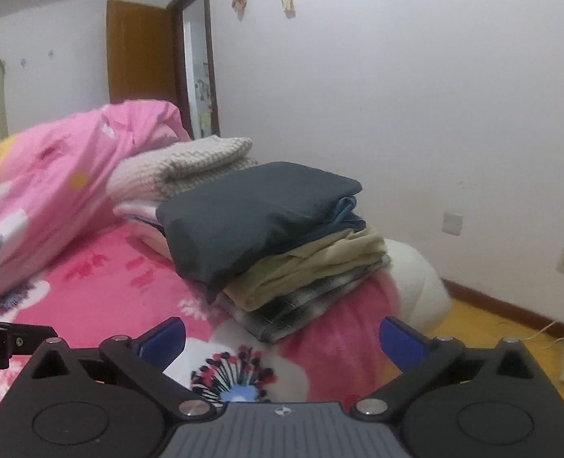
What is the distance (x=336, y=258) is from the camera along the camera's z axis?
0.367m

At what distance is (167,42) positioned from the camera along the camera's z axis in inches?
93.80

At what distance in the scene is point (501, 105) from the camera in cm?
80.5

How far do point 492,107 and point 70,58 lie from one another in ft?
9.627

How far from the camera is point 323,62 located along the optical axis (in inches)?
52.42

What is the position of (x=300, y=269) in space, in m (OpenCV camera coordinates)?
(0.022, 0.046, 0.344)

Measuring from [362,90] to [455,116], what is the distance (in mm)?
443

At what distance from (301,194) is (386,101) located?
1027 mm

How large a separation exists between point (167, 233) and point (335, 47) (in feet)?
4.346

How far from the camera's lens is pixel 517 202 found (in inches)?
33.99

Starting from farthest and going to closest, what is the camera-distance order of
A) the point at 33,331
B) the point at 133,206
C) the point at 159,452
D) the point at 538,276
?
the point at 538,276
the point at 133,206
the point at 33,331
the point at 159,452

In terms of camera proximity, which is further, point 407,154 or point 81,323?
point 407,154

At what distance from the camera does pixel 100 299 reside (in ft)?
1.499

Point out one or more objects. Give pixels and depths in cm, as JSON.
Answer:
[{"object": "dark grey garment", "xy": [254, 216], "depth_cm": 31.5}, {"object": "brown door", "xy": [139, 50], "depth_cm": 211.4}]

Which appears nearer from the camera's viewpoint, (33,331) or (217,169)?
(33,331)

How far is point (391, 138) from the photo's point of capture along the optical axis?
1.208 metres

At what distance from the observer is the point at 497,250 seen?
38.18 inches

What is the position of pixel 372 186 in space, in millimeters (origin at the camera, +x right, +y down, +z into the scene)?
(421, -201, 1362)
